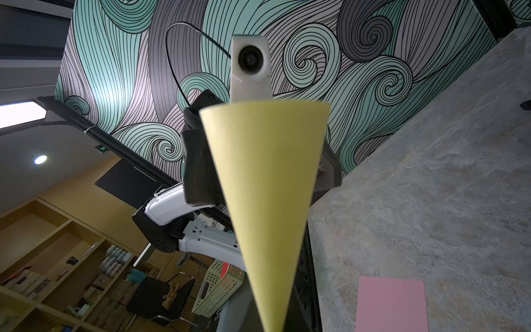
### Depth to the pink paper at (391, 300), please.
32.5 cm

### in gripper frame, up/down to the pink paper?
Down by 25.6 cm

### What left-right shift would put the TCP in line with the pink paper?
Right by 21.0 cm

